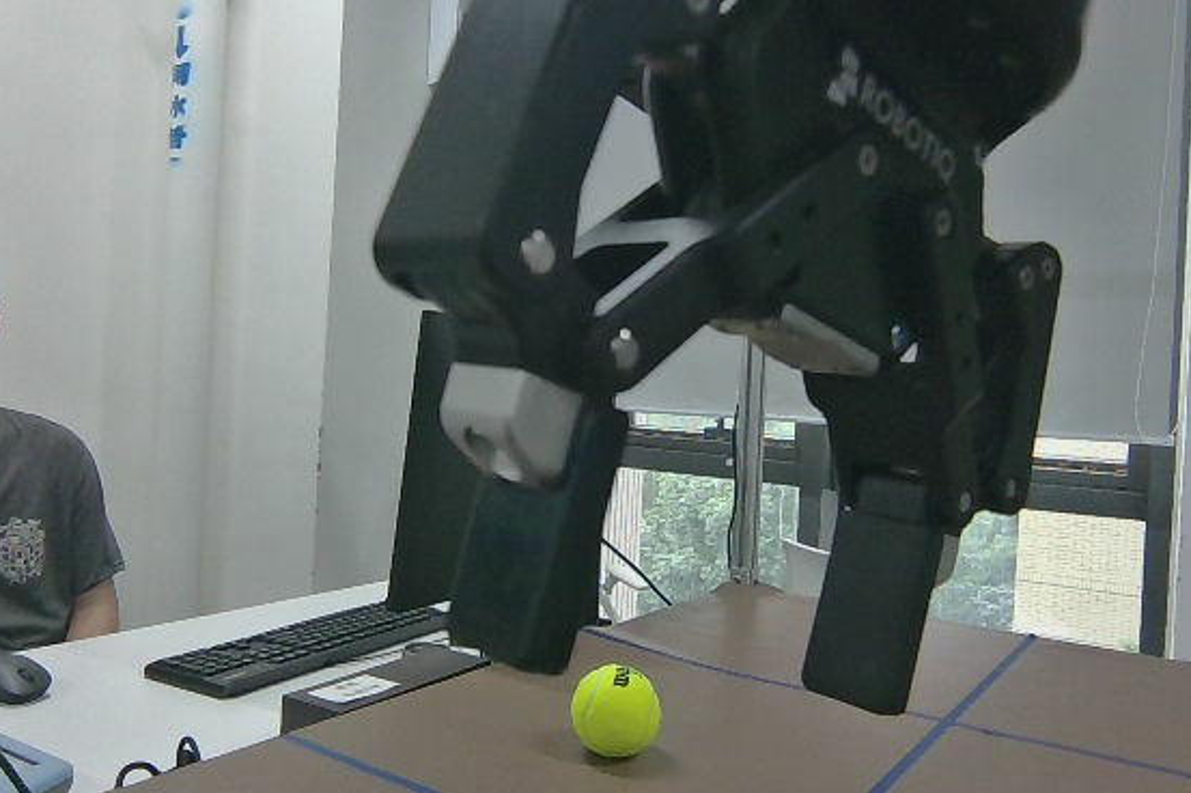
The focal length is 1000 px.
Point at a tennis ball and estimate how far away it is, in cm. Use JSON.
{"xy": [617, 707], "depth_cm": 74.2}
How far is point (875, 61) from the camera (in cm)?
16.4
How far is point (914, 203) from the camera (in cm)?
17.8
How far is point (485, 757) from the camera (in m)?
0.743
